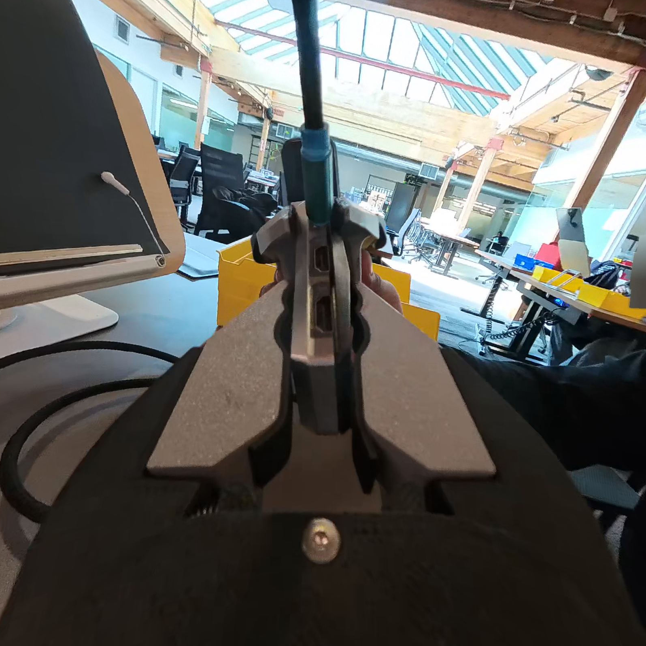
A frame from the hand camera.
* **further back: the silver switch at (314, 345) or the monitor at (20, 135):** The monitor
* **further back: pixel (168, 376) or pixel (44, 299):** Pixel (44, 299)
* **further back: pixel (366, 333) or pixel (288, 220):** Pixel (288, 220)
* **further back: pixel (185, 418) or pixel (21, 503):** Pixel (21, 503)
